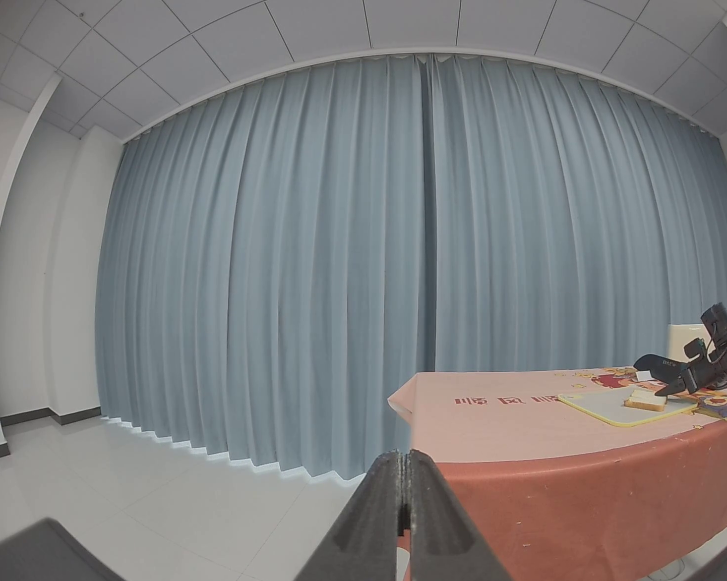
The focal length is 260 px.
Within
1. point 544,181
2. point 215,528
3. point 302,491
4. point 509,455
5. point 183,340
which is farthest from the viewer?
point 183,340

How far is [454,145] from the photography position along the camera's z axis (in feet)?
4.521

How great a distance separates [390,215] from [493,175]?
0.631 m

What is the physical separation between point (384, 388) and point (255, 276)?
3.197 feet

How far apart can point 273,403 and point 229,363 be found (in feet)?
1.229

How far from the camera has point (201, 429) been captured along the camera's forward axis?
1.436 m

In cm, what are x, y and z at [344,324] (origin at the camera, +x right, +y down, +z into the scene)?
(-10.0, 17.6, 133.0)

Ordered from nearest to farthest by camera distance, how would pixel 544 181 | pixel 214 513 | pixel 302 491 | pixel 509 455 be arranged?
pixel 509 455 < pixel 214 513 < pixel 302 491 < pixel 544 181

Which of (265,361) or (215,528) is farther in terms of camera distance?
(265,361)

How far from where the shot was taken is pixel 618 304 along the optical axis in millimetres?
1055

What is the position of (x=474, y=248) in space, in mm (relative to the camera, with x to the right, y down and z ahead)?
(559, -225, 1246)

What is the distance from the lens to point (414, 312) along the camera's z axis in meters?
1.250

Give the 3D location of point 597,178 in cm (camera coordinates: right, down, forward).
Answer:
(138.7, -74.5, 114.8)

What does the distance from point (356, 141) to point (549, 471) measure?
1704mm

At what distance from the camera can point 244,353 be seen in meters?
1.437

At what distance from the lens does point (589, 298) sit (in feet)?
3.631

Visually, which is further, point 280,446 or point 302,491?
point 280,446

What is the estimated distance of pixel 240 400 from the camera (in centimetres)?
140.2

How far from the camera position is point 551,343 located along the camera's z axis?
3.601ft

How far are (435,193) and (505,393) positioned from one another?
1142 mm

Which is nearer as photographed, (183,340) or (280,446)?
(280,446)

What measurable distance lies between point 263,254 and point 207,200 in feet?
2.171

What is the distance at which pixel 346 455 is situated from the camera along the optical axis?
4.044ft
